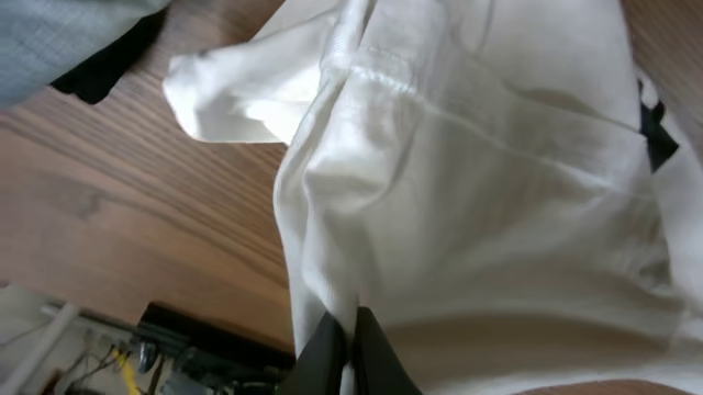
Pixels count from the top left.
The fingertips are 128 millimeters off the table.
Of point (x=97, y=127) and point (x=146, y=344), point (x=146, y=344) is higher.
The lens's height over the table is 178 millimeters.
